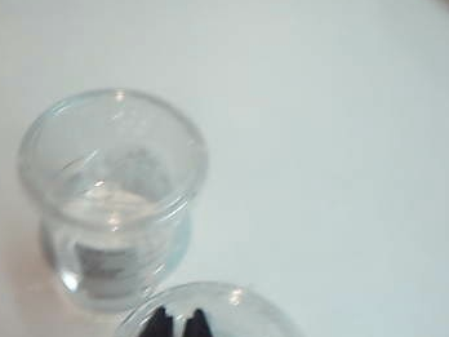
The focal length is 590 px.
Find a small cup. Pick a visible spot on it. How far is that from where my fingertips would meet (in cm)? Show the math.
Where the fingertips would meet: pixel (180, 333), depth ≈ 9.6 cm
Small cup: pixel (112, 162), depth ≈ 30.0 cm
Forward = object depth - fingertip depth = 30.0 - 9.6 = 20.4 cm
Right of the fingertips ≈ -5.4 cm
Down from the fingertips ≈ -0.8 cm
Total distance = √(forward² + right² + down²) = √(20.4² + (-5.4)² + (-0.8)²) = 21.1 cm
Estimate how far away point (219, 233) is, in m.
0.423
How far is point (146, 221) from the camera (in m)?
0.278
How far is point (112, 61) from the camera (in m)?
0.532
